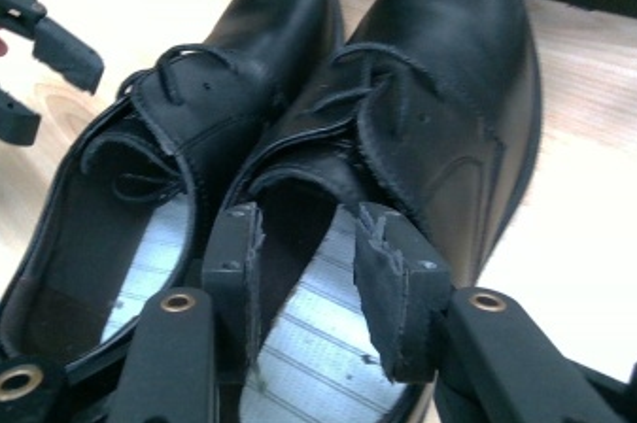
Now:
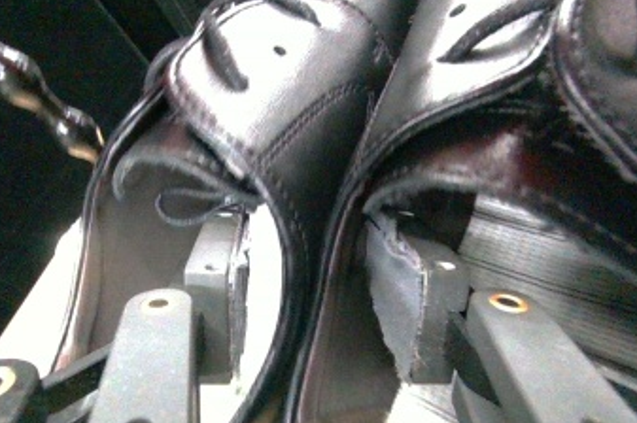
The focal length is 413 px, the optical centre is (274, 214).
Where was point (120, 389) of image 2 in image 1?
on the gripper
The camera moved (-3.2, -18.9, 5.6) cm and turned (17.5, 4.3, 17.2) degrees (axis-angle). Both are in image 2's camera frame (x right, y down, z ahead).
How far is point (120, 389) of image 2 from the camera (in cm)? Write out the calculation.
Same point in image 1: it moves with the camera, so can't triangulate
Depth ~ 5.2 cm
